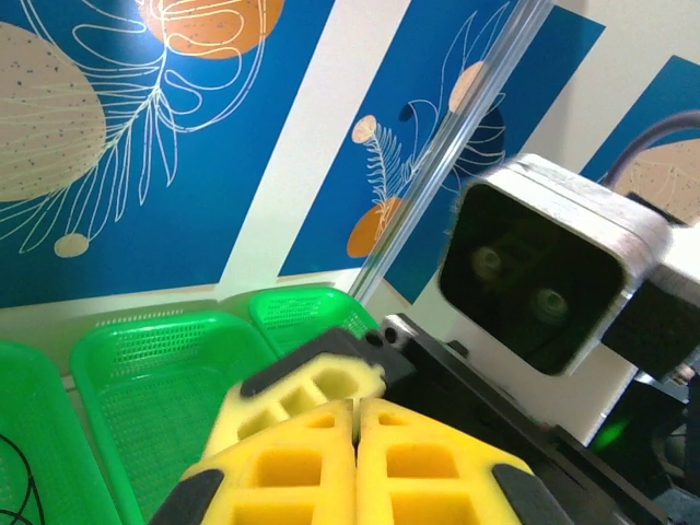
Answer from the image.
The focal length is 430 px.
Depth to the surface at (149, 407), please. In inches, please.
24.0 in
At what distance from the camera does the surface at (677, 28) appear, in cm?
63.4 cm
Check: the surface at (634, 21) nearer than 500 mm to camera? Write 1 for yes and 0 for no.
0
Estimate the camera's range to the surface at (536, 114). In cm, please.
76.7 cm
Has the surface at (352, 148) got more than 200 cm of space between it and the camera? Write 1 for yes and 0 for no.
0
